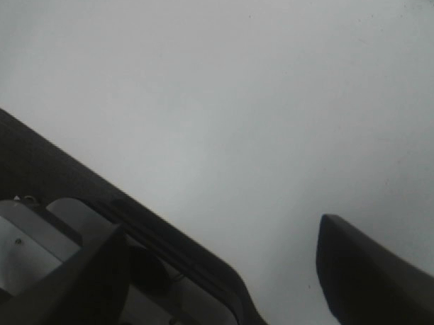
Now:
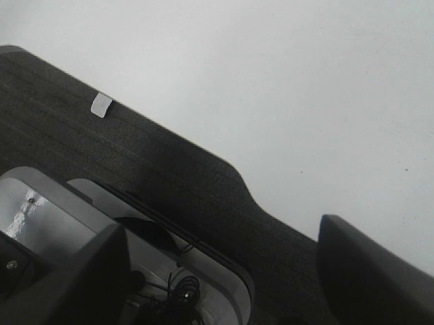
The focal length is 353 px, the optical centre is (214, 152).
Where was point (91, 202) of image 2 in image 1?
[80, 242]
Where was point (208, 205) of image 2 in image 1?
hidden
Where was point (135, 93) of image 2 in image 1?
[132, 178]
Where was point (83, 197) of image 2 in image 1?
[72, 236]
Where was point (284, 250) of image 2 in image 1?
hidden
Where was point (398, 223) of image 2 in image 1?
out of view
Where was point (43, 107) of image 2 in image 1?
hidden
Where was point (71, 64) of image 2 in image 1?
[63, 136]
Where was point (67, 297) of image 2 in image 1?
on the gripper
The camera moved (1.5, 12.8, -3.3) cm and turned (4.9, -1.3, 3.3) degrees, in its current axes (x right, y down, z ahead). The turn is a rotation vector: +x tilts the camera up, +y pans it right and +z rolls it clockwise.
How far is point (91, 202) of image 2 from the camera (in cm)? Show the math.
In image 1: (80, 242)
Lens distortion: small
Corrected for the turn = (80, 242) rotated by (-4.9, 1.3, -3.3) degrees = (92, 282)
Parallax in y = 282 - 202 = 80 px
Pixels from centre = 282 - 152 = 130 px
Depth = (focal length * move down - pixels from centre * move ahead) / parallax = (353 * 12.8 - 130 * (-3.3)) / 80 = (4518.4 - (-429)) / 80 = 4947.4 / 80 = 61.8 cm
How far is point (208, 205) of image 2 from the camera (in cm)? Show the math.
In image 1: hidden, so can't triangulate
Depth by eye ~ 111.1 cm
